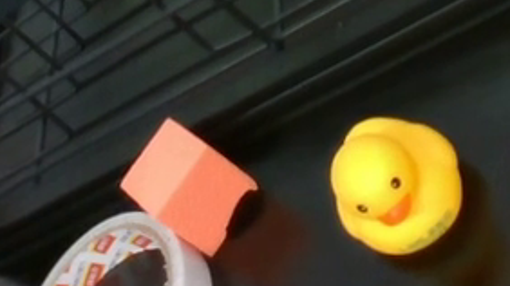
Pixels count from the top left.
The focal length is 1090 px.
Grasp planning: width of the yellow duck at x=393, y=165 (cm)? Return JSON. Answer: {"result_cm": 4.5}
